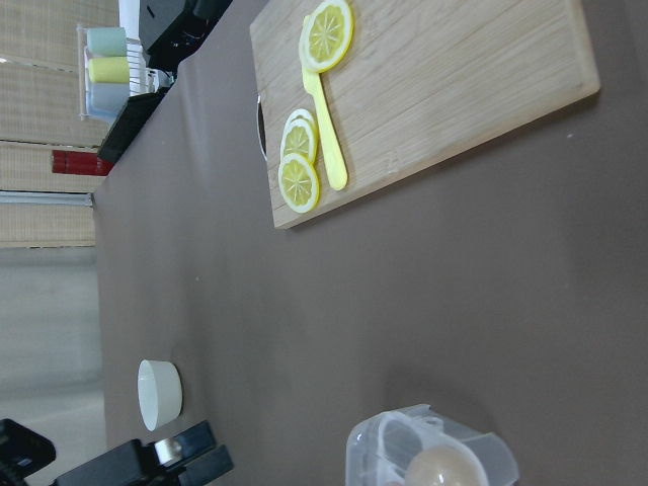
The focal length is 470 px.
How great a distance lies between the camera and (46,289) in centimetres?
186.4

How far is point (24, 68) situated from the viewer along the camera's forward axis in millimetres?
1903

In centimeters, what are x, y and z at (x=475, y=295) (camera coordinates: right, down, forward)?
(10.2, 3.6, 31.7)

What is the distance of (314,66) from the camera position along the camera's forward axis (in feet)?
1.350

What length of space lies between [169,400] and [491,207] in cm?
66.0

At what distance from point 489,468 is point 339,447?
185 mm

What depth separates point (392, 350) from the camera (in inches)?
15.09

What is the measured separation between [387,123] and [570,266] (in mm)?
166

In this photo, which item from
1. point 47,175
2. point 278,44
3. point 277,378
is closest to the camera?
point 278,44

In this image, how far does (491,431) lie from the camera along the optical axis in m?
0.309

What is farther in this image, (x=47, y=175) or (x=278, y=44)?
(x=47, y=175)

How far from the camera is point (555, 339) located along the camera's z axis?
27.3 cm

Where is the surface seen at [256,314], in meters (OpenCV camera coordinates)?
(-0.084, 0.089, 0.574)

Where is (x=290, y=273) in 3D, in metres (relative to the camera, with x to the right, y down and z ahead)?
(-0.038, 0.035, 0.510)

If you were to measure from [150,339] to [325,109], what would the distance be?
0.727m

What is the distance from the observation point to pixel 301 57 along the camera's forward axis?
0.427 meters

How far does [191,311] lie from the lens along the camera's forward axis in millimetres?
756

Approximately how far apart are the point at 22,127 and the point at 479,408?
210.1cm

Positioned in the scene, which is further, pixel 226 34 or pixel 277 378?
pixel 226 34

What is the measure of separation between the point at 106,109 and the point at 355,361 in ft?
3.319

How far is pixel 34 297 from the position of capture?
72.40 inches

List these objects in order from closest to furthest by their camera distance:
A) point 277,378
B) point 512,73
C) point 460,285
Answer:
point 512,73
point 460,285
point 277,378
